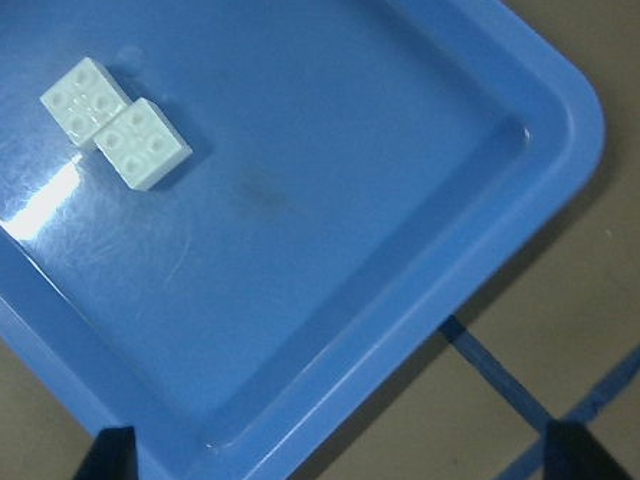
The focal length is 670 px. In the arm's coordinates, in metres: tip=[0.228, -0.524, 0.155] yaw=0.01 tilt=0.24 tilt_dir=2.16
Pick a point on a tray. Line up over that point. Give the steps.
Tray: pixel (386, 132)
Where the gripper would land: (357, 364)
Error right in the picture ≈ 0.016 m
Error up in the picture ≈ 0.106 m
Picture right, in the arm's axes = (cos(yaw), sin(yaw)) = (cos(0.01), sin(0.01)) = (1.000, 0.010)
Picture up, in the arm's axes = (-sin(yaw), cos(yaw)) = (-0.010, 1.000)
Move = error right × picture right + error up × picture up = 0.016 × (1.000, 0.010) + 0.106 × (-0.010, 1.000) = (0.015, 0.106) m
New position = tip + move = (0.228, -0.524) + (0.015, 0.106) = (0.243, -0.418) m
Distance to move = √(0.015² + 0.106²) = 0.107 m
Lined up before moving (within 0.02 m)? 0.107 ≥ 0.02, so no
